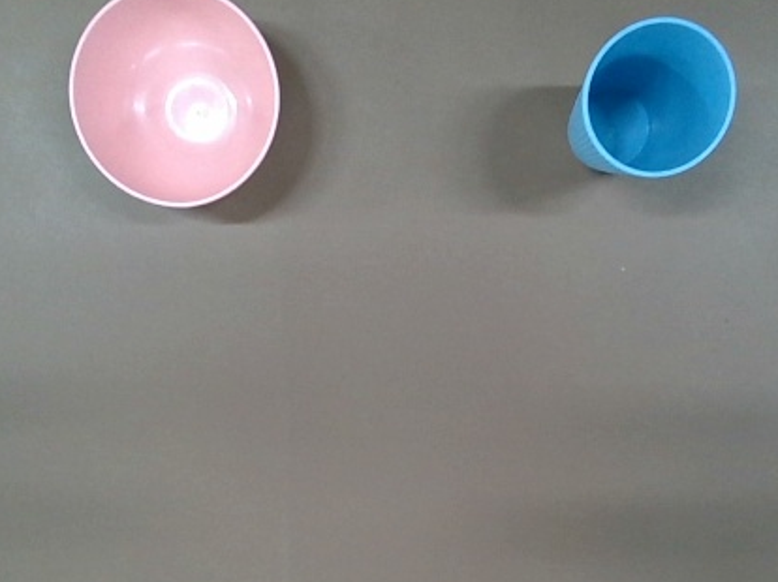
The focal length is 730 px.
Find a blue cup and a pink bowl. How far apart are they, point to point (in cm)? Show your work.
Blue cup: at (654, 109), depth ~ 47.8 cm
Pink bowl: at (173, 91), depth ~ 50.2 cm
Gap in the image plane ~ 32.6 cm
Depth gap = 50.2 - 47.8 = 2.4 cm
Total distance = sqrt(gap in the image plane**2 + depth gap**2) = sqrt(32.6**2 + 2.4**2) = 32.7 cm
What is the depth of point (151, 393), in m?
0.553
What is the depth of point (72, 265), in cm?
53.8
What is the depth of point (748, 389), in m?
0.525
